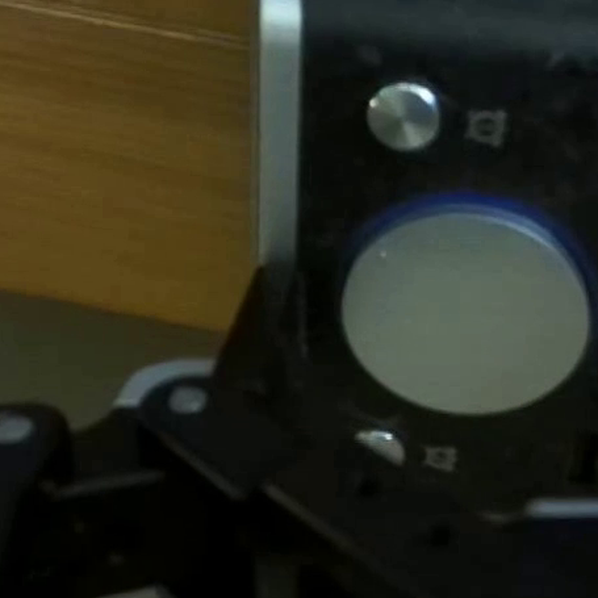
> What would you say the width of the pale round button located at (465,308) is?
3.7 cm
